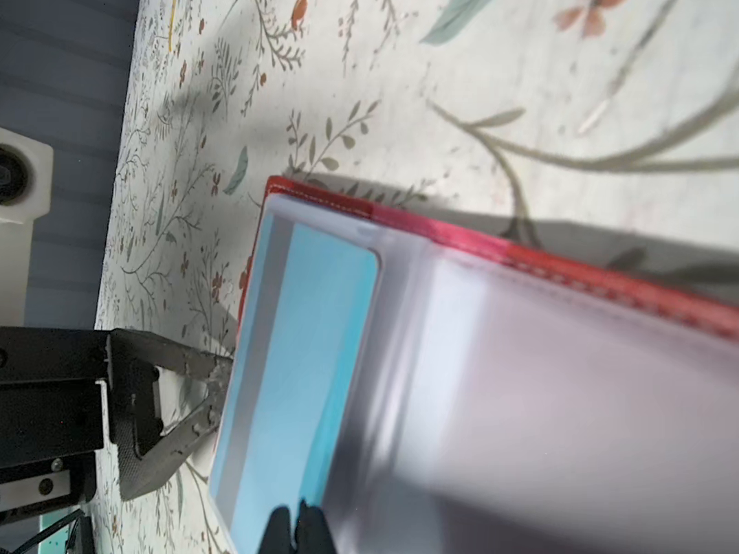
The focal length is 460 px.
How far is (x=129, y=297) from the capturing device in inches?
14.57

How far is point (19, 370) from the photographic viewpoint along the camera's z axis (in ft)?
0.512

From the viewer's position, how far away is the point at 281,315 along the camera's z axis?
12.4 centimetres

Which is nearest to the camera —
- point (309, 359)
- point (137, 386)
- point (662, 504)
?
point (662, 504)

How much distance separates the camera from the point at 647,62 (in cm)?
7.2

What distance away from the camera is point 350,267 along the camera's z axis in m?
0.103

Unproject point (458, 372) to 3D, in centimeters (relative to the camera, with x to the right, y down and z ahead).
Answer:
(1.4, 1.5, 8.2)

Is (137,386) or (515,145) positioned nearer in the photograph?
(515,145)

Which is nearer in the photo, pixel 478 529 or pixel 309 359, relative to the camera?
pixel 478 529

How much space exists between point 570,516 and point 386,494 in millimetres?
36

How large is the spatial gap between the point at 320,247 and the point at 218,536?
125 millimetres

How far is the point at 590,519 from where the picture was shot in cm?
6.4

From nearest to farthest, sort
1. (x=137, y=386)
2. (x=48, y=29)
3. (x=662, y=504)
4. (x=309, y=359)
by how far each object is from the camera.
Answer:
(x=662, y=504) → (x=309, y=359) → (x=137, y=386) → (x=48, y=29)

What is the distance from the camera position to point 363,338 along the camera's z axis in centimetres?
9.8

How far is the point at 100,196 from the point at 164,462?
20.08 inches

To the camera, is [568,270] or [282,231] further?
[282,231]

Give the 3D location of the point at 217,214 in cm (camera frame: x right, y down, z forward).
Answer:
(-7.4, -2.8, 21.3)

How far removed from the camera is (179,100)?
299 mm

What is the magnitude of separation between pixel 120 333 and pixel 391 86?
15.0 centimetres

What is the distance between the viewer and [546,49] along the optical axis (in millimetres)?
84

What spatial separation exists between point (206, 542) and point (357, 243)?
147 millimetres

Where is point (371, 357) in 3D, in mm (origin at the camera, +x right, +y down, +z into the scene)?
(-1, 15, 97)

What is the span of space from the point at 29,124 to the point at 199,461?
0.520 m
